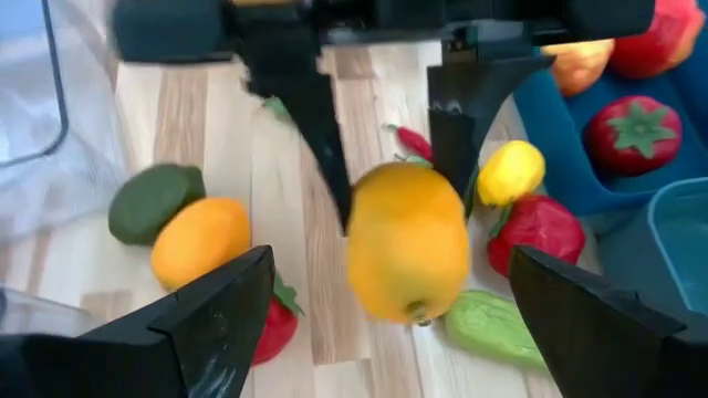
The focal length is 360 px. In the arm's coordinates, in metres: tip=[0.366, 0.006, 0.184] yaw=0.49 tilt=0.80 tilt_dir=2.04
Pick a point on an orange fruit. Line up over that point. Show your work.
Orange fruit: at (409, 264)
Spot straight below the gripper: (386, 284)
Error right in the picture ~ 0.009 m
Error up in the picture ~ 0.006 m
Picture right, in the arm's axes = (cos(yaw), sin(yaw)) = (cos(0.49), sin(0.49)) = (0.882, 0.471)
Picture up, in the arm's axes = (-sin(yaw), cos(yaw)) = (-0.471, 0.882)
Move = error right * picture right + error up * picture up = 0.009 * (0.882, 0.471) + 0.006 * (-0.471, 0.882) = (0.005, 0.010) m
Target = tip + move = (0.366, 0.006) + (0.005, 0.010) = (0.371, 0.016) m
Distance to move = sqrt(0.005**2 + 0.010**2) = 0.011 m
Lined up to begin with (within 0.02 m)? 0.011 < 0.02, so yes
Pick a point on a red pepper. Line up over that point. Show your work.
Red pepper: at (537, 224)
Spot straight below the gripper: (386, 284)
Error right in the picture ~ 0.118 m
Error up in the picture ~ 0.063 m
Picture right, in the arm's axes = (cos(yaw), sin(yaw)) = (cos(0.49), sin(0.49)) = (0.882, 0.471)
Picture up, in the arm's axes = (-sin(yaw), cos(yaw)) = (-0.471, 0.882)
Move = error right * picture right + error up * picture up = 0.118 * (0.882, 0.471) + 0.063 * (-0.471, 0.882) = (0.074, 0.111) m
Target = tip + move = (0.366, 0.006) + (0.074, 0.111) = (0.440, 0.117) m
Distance to move = sqrt(0.074**2 + 0.111**2) = 0.133 m
Lined up to begin with (within 0.02 m)? 0.133 >= 0.02, so no
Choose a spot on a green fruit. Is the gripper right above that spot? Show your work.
Green fruit: at (166, 187)
Spot straight below the gripper: (386, 284)
Error right in the picture ~ -0.155 m
Error up in the picture ~ 0.095 m
Picture right, in the arm's axes = (cos(yaw), sin(yaw)) = (cos(0.49), sin(0.49)) = (0.882, 0.471)
Picture up, in the arm's axes = (-sin(yaw), cos(yaw)) = (-0.471, 0.882)
Move = error right * picture right + error up * picture up = -0.155 * (0.882, 0.471) + 0.095 * (-0.471, 0.882) = (-0.181, 0.011) m
Target = tip + move = (0.366, 0.006) + (-0.181, 0.011) = (0.185, 0.017) m
Distance to move = sqrt((-0.181)**2 + 0.011**2) = 0.181 m
Lined up (within 0.02 m)? 0.181 >= 0.02, so no
